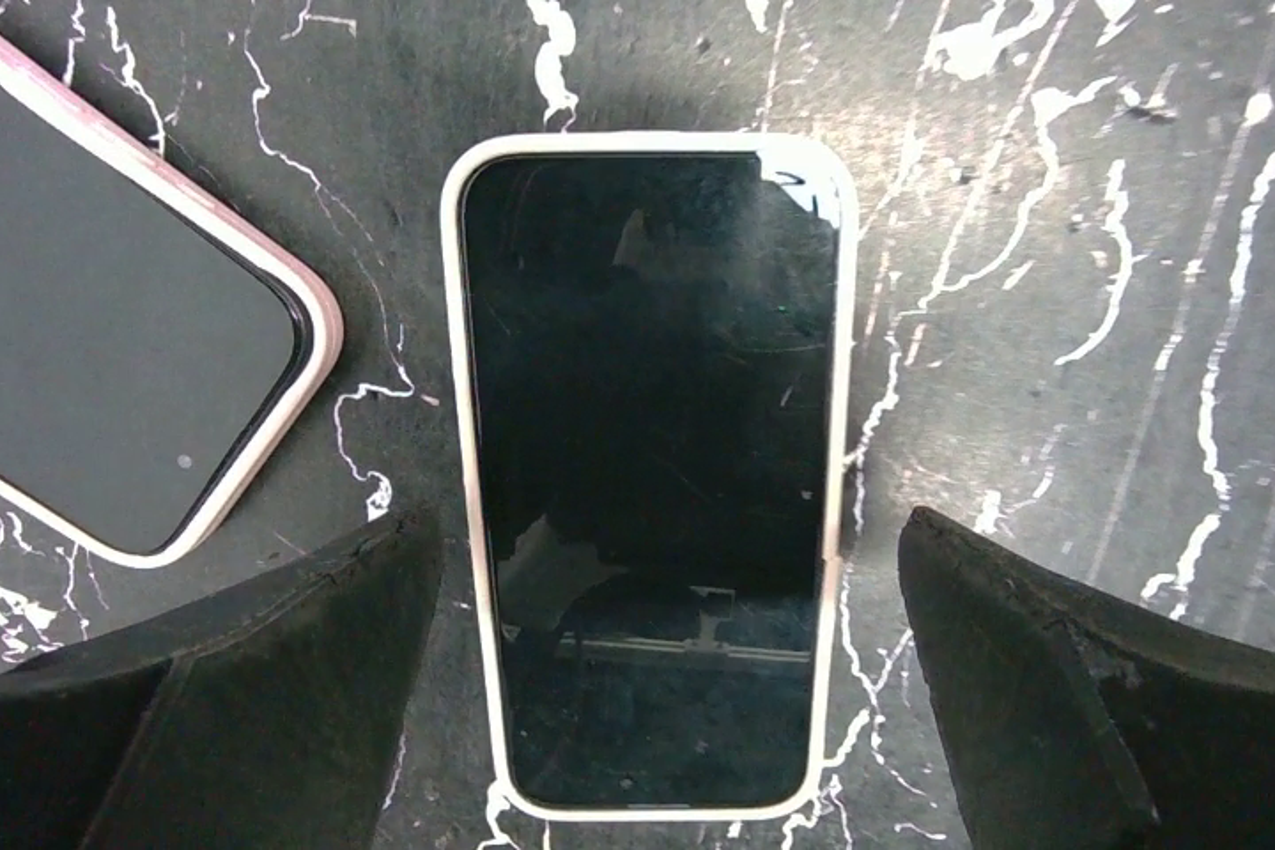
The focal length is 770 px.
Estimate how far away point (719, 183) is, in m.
0.137
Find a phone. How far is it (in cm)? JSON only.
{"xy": [649, 248], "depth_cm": 14.0}
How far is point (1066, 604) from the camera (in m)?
0.094
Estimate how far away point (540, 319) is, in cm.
14.4
